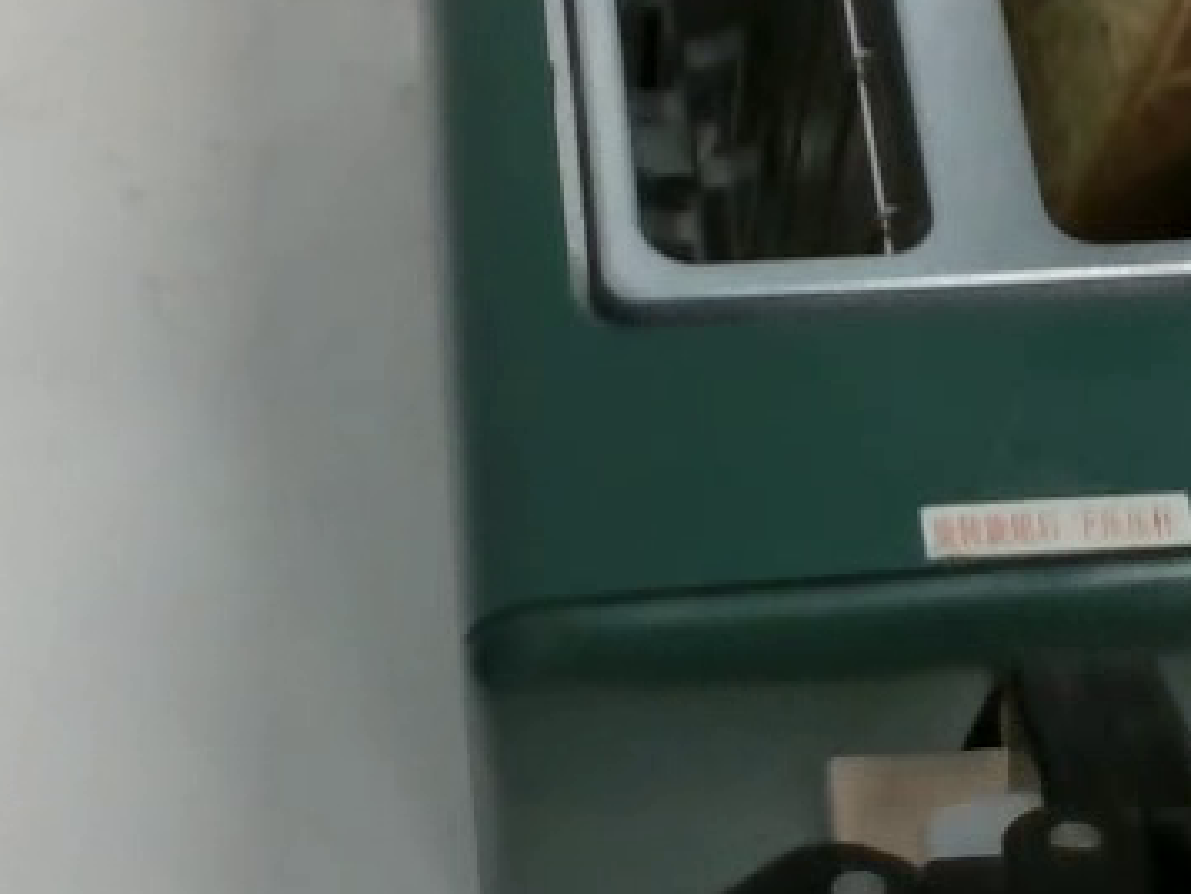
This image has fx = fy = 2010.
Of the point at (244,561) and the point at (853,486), the point at (853,486) is higher.
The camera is 348 millimeters above the work surface.
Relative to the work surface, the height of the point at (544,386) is 156 millimeters.
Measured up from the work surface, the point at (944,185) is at 157 millimeters.
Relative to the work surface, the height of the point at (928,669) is 146 millimeters.
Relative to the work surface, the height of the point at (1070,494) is 157 millimeters.
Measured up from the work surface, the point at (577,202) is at 156 millimeters.
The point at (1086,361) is 157 millimeters above the work surface.
